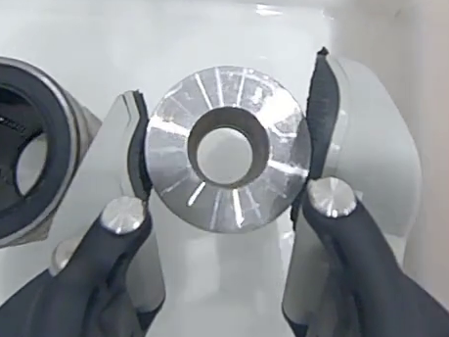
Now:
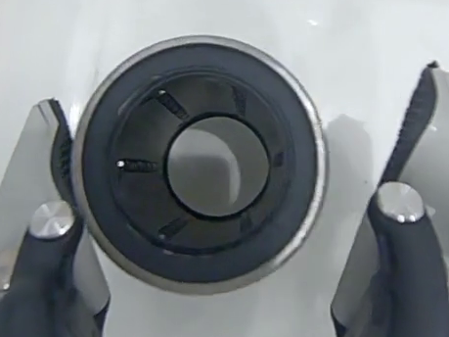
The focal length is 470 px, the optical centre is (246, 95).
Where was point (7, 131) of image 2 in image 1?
out of view
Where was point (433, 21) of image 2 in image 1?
[243, 39]
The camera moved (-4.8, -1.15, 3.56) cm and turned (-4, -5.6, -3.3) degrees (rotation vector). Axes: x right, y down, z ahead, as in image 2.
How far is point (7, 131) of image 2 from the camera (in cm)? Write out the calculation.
In image 1: out of view, so can't triangulate
Depth ~ 16.2 cm
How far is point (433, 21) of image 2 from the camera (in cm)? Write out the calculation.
In image 1: (243, 39)
Lens distortion: small
Corrected for the turn = (243, 39) rotated by (4, 5.6, 3.3) degrees = (294, 6)
Shift in x = 294 - 433 = -139 px
Pixels from centre = 294 - 246 = 48 px
Depth = (focal length * move right - pixels from centre * move ahead) / shift = (470 * (-4.8) - 48 * 3.56) / (-139) = (-2256 - 170.88) / (-139) = -2426.88 / (-139) = 17.5 cm
